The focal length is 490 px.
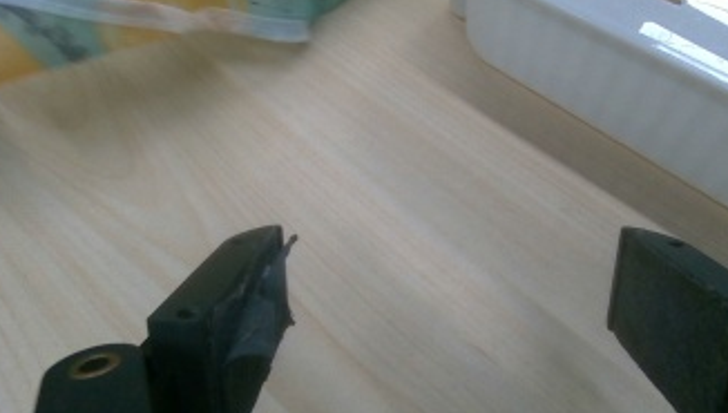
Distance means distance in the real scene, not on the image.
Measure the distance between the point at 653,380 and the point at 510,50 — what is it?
104mm

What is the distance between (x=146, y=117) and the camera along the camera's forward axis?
0.558 feet

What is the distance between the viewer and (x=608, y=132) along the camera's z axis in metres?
0.141

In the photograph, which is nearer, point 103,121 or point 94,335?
point 94,335

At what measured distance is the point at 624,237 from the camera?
0.294 ft

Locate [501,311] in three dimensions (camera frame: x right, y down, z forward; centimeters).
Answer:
(3.6, 2.8, 12.4)

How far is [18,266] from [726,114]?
0.629ft

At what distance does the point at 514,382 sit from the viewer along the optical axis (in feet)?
0.378

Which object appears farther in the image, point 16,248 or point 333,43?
point 333,43

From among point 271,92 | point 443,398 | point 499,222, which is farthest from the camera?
point 271,92

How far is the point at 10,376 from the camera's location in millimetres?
130

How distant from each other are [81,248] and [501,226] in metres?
0.122

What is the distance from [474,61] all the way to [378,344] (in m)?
0.103

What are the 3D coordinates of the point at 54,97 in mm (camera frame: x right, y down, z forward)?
(-108, -38, 179)

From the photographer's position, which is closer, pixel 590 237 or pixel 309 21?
pixel 590 237

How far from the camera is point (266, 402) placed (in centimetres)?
11.9

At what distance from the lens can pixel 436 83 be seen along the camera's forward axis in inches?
6.47

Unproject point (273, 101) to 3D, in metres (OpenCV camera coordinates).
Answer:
(-0.030, -0.035, 0.168)

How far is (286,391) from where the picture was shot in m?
0.120

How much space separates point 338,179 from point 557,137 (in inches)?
2.75

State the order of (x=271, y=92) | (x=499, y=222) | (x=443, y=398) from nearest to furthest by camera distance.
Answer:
(x=443, y=398) < (x=499, y=222) < (x=271, y=92)

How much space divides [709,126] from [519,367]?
0.249ft

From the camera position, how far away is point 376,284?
0.431 feet
